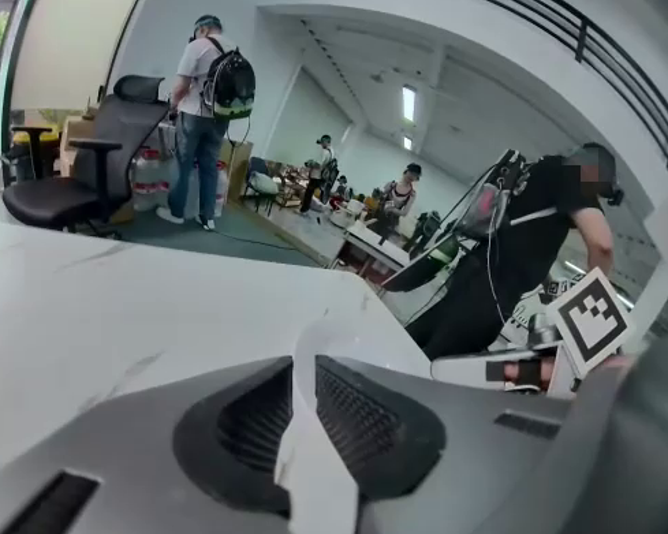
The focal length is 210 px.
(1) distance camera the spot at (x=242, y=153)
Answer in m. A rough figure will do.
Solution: About 2.4 m from the camera.
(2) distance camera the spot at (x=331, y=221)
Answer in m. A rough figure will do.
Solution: About 4.4 m from the camera.
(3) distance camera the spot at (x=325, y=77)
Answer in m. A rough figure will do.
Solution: About 3.0 m from the camera.
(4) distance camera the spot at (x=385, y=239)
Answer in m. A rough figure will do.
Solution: About 1.8 m from the camera.
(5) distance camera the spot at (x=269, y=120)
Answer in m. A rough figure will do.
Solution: About 2.6 m from the camera.
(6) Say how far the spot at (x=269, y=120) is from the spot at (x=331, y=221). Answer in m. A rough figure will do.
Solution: 2.4 m or so.
